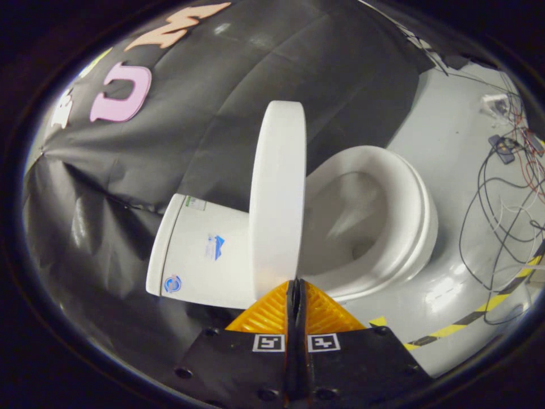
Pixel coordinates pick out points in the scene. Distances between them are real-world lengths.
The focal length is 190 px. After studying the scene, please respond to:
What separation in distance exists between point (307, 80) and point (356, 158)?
15.01 inches

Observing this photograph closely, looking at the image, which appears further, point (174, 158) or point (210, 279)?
point (174, 158)

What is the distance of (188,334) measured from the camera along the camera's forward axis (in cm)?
41.6

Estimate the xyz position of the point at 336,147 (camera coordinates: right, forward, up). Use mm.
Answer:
(237, 644, 251)

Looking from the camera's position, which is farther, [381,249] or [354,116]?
[354,116]

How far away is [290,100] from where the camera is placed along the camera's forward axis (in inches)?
19.82

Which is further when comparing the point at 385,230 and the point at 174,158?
the point at 174,158

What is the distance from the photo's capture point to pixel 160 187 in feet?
2.153

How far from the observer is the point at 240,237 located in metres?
0.535

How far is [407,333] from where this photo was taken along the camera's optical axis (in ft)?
1.082

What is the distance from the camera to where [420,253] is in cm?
18.4

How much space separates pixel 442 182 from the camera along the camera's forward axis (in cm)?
42.1

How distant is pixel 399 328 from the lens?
0.368 metres

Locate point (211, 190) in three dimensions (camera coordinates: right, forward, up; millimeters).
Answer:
(-244, 711, 67)

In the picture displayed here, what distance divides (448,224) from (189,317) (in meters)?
0.894

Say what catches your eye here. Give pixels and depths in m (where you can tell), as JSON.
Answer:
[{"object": "toilet lid", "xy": [277, 199], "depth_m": 0.123}, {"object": "white seat", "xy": [414, 210], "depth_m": 0.190}, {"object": "open bowl", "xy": [354, 221]}, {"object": "tank", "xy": [198, 255], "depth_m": 0.440}]

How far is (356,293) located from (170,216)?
1.585ft

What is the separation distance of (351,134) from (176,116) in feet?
2.033
